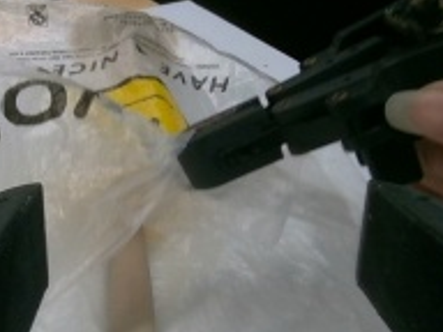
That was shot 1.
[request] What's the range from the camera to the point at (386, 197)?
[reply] Around 9.8 cm.
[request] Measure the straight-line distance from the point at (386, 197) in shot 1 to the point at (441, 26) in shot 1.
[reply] Close to 10.4 cm.
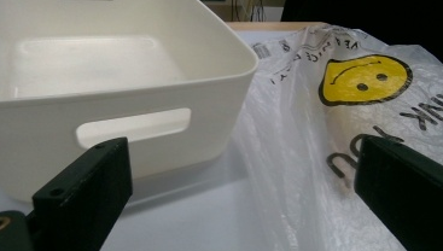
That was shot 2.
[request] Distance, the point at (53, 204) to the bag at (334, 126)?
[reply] Looks like 27.3 cm.
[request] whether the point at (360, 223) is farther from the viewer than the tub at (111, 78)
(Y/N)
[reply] N
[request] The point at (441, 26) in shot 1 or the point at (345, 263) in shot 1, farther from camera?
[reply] The point at (345, 263) in shot 1 is more distant.
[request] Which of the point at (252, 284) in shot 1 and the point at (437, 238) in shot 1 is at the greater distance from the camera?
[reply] The point at (252, 284) in shot 1, I'd say.
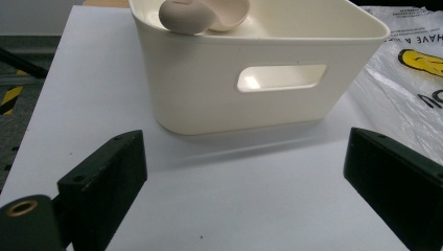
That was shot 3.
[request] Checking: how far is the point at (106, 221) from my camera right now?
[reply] The depth is 6.7 cm.
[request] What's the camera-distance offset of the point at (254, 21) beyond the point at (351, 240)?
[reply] Around 22.1 cm deeper.
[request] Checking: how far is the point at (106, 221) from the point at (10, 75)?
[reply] ~139.4 cm
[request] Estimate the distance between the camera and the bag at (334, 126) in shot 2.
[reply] The depth is 28.0 cm.
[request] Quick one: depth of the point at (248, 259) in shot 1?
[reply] Close to 30.1 cm.
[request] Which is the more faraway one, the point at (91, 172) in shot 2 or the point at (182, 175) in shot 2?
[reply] The point at (182, 175) in shot 2 is the farther one.
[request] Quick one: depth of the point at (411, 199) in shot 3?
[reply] Roughly 6.5 cm.
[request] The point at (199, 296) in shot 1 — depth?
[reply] Approximately 26.9 cm.
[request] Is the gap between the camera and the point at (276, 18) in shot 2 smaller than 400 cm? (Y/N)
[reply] Y
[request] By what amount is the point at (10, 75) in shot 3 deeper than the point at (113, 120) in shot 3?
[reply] 84.7 cm farther.
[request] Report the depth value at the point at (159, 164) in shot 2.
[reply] Roughly 20.6 cm.
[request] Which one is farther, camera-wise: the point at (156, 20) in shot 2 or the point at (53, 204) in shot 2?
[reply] It would be the point at (156, 20) in shot 2.
